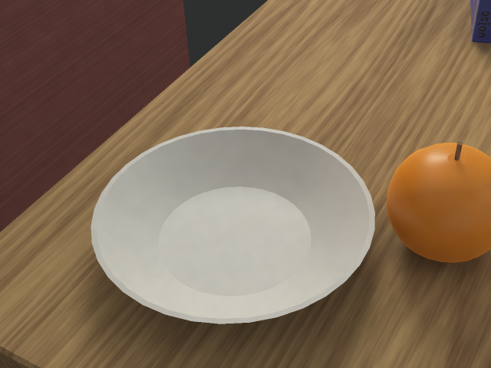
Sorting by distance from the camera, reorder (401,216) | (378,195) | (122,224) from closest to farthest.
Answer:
(401,216) → (122,224) → (378,195)

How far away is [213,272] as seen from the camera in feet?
1.26

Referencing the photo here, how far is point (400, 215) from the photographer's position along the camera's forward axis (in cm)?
36.7

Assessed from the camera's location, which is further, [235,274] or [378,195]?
[378,195]

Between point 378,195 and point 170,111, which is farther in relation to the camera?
point 170,111

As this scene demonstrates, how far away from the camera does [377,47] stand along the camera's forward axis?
1.842ft

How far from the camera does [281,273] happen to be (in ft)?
1.25

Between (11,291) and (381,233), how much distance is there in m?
0.21

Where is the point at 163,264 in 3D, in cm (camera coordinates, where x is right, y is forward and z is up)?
(-4.5, 39.1, -4.4)

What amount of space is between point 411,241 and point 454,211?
30 mm

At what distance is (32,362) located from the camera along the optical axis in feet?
1.15

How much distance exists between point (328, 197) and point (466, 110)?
145 millimetres

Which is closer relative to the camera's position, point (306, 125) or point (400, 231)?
point (400, 231)

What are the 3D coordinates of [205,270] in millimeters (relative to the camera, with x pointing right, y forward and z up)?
(-22, 386, -47)

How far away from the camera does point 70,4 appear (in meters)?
0.92

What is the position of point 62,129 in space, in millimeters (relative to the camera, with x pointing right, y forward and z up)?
(-251, 982, 75)

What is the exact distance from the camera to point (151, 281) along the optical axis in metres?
0.37

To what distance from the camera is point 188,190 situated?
432 millimetres

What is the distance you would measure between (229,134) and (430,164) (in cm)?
13.5

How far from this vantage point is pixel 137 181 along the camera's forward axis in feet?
1.38

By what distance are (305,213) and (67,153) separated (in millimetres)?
660

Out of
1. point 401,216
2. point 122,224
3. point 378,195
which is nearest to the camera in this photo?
point 401,216

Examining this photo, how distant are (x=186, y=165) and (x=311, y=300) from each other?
0.444 feet
